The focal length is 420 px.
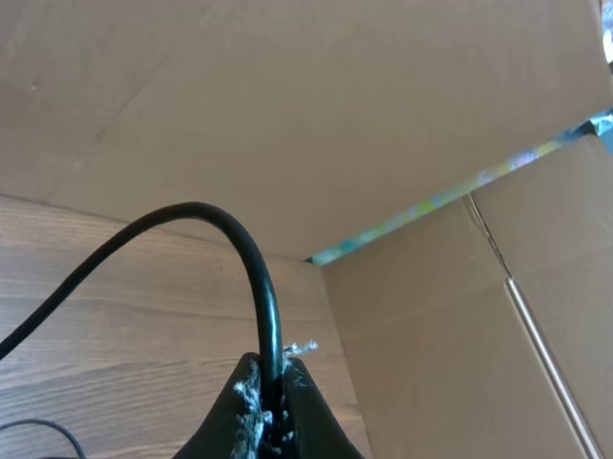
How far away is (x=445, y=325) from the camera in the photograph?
0.96 meters

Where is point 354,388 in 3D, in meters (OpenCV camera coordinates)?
(0.120, 0.405, 1.065)

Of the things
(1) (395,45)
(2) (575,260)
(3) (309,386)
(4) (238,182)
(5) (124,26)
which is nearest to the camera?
(3) (309,386)

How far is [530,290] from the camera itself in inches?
34.54

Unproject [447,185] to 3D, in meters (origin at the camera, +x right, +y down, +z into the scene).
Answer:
(0.317, -0.100, 0.961)

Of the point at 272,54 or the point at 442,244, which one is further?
the point at 442,244

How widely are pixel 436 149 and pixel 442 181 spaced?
15.0cm

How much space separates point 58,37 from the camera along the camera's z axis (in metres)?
0.42

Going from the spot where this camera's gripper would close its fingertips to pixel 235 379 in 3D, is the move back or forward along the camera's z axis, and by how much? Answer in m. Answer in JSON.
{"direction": "back", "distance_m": 0.017}

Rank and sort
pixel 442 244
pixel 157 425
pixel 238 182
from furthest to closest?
pixel 442 244, pixel 238 182, pixel 157 425

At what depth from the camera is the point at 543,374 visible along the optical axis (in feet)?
2.74

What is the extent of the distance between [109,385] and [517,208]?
860 mm

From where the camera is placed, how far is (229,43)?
481 mm

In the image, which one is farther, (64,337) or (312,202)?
(312,202)

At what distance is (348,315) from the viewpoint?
3.684 ft

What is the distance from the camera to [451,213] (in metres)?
1.01

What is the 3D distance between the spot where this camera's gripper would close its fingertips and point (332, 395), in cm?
96.0

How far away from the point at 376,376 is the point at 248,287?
0.40m

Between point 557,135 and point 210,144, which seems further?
point 557,135

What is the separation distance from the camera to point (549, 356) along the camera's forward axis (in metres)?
0.84

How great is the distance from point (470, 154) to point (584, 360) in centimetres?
44.1

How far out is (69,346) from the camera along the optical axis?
571mm

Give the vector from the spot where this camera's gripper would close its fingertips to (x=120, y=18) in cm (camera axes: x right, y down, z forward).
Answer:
(-18.6, -25.4, 32.2)

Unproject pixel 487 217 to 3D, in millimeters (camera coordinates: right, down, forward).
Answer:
(403, -27, 956)

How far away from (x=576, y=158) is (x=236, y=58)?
735mm

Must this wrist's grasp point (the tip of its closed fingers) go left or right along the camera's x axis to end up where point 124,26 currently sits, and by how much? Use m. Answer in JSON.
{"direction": "left", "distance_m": 0.186}
